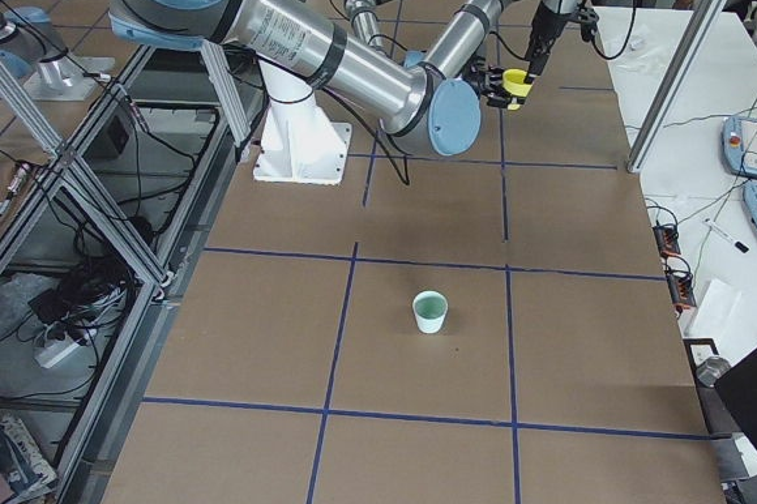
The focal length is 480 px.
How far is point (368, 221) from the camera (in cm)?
133.9
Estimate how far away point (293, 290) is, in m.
1.199
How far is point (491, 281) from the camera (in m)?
1.219
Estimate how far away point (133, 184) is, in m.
2.430
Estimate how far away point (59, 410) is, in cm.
177.7
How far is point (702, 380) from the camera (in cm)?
107.7
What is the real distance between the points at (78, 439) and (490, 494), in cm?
154.5
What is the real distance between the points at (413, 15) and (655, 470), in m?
1.843
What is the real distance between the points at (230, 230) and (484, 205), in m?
0.705
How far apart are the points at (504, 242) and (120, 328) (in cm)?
161.0
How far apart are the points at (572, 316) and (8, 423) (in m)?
1.885
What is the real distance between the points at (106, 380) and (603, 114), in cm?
204.8
